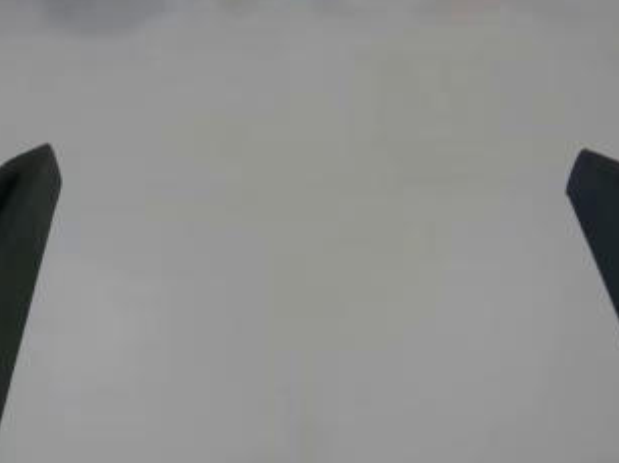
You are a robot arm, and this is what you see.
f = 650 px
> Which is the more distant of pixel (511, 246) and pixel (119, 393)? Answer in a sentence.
Measured from the camera, the farther of pixel (511, 246) and pixel (119, 393) is pixel (511, 246).
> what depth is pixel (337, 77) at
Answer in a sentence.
From the look of it, pixel (337, 77) is 399 millimetres from the camera.
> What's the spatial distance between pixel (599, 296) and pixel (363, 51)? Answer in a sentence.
The segment joining pixel (599, 296) and pixel (363, 51) has a length of 216 millimetres.
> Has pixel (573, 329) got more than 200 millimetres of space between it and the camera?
yes
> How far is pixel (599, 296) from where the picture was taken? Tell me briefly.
The depth of pixel (599, 296) is 291 millimetres.
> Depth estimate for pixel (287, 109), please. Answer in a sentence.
Relative to the camera, pixel (287, 109) sits at a depth of 375 millimetres.
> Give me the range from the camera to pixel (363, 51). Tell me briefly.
The distance from the camera to pixel (363, 51) is 424 millimetres.
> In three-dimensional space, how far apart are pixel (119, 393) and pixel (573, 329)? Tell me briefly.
The estimated distance from pixel (573, 329) to pixel (119, 393) is 185 millimetres.
